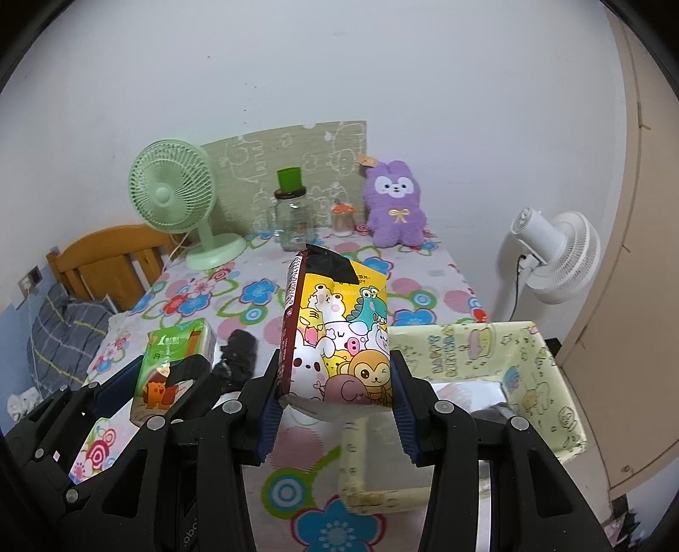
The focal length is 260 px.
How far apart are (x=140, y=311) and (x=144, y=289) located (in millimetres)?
494

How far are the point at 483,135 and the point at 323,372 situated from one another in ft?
2.440

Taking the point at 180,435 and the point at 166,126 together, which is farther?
the point at 166,126

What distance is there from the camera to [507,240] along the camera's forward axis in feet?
2.332

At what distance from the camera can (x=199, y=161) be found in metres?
0.410

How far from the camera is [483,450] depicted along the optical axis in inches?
2.39

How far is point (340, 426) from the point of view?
0.845 ft

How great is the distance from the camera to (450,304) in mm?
404

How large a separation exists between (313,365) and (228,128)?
686 mm

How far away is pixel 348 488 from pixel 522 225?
2.277 ft

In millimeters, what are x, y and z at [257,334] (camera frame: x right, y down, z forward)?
(-122, 66, 383)

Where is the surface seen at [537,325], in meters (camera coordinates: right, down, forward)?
(0.935, 0.162, 0.954)

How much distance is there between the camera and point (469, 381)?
0.865 ft

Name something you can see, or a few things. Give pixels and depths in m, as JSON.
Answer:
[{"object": "black cloth", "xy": [238, 357], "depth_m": 0.306}, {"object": "yellow paper box", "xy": [531, 361], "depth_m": 0.206}, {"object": "white fan", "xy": [556, 255], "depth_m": 0.512}, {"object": "green pack", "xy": [161, 352], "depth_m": 0.134}]

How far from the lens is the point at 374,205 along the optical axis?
567mm

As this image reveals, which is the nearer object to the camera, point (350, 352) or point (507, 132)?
point (350, 352)

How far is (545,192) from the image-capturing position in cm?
59.8

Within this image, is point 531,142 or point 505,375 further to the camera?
point 531,142
